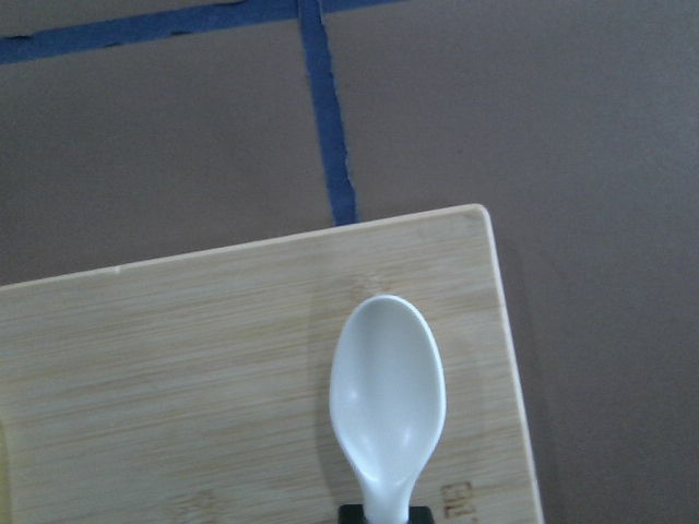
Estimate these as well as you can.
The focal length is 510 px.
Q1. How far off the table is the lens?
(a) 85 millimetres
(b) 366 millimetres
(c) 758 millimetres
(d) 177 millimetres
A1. d

